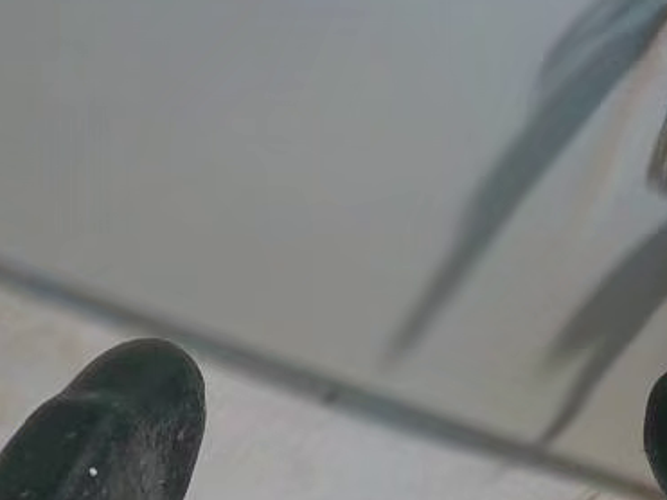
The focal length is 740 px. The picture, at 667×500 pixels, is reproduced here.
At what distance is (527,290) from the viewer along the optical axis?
0.680 feet

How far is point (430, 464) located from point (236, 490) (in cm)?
6.1

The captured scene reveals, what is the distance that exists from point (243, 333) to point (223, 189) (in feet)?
0.131

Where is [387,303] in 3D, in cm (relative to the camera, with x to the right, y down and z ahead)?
(1.5, 1.5, 19.9)

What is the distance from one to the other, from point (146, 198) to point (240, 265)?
2.8 cm

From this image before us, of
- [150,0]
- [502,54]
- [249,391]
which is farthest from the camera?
[249,391]

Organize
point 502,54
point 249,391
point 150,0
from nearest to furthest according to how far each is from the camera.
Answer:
1. point 150,0
2. point 502,54
3. point 249,391

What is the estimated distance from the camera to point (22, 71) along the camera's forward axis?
6.23 inches

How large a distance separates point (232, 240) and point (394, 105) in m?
0.051

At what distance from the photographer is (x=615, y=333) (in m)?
0.220

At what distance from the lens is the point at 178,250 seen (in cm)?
18.1

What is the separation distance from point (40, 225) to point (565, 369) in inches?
6.07

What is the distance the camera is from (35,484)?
0.209 ft

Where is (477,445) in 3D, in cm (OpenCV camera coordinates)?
(4.6, 6.3, 22.9)

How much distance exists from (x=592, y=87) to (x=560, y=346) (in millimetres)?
77

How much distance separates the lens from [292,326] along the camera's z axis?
0.642 ft

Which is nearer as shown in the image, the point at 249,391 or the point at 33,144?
the point at 33,144

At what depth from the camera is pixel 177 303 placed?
18.6cm

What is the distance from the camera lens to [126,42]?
0.160 m

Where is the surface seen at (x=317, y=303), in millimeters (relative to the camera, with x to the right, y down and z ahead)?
(-4, 14, 194)

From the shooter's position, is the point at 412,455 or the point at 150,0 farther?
the point at 412,455

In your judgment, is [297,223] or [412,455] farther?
[412,455]

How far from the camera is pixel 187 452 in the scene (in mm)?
94
